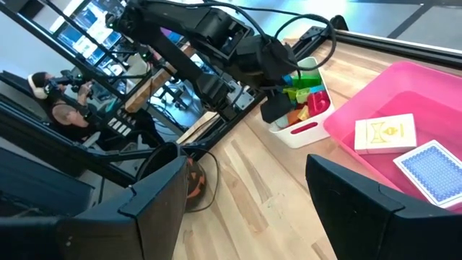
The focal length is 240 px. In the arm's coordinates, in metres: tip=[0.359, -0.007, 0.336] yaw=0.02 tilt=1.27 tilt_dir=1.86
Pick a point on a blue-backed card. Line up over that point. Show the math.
Blue-backed card: at (432, 165)
Going straight down, the gripper lands: below the picture
Offset right in the picture ~ 0.099 m
Offset up in the picture ~ 0.146 m
Picture right, in the arm's axes = (cos(yaw), sin(yaw)) = (cos(0.02), sin(0.02)) = (1.000, 0.020)
Picture up, in the arm's axes = (-sin(yaw), cos(yaw)) = (-0.020, 1.000)
Move = offset right * picture right + offset up * picture up = 0.099 * (1.000, 0.020) + 0.146 * (-0.020, 1.000) = (0.096, 0.148) m
New position = tip + move = (0.359, -0.007) + (0.096, 0.148) = (0.455, 0.141) m
Length of the move = sqrt(0.096**2 + 0.148**2) = 0.176 m
Lined up to begin with (within 0.02 m)? 0.176 >= 0.02, so no
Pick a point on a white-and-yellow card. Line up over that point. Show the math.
White-and-yellow card: at (385, 133)
Going straight down, the gripper lands: below the picture
Offset right in the picture ~ 0.074 m
Offset up in the picture ~ 0.228 m
Picture right, in the arm's axes = (cos(yaw), sin(yaw)) = (cos(0.02), sin(0.02)) = (1.000, 0.020)
Picture up, in the arm's axes = (-sin(yaw), cos(yaw)) = (-0.020, 1.000)
Move = offset right * picture right + offset up * picture up = 0.074 * (1.000, 0.020) + 0.228 * (-0.020, 1.000) = (0.069, 0.229) m
New position = tip + move = (0.359, -0.007) + (0.069, 0.229) = (0.428, 0.222) m
Length of the move = sqrt(0.069**2 + 0.229**2) = 0.239 m
Lined up to begin with (within 0.02 m)? 0.239 >= 0.02, so no
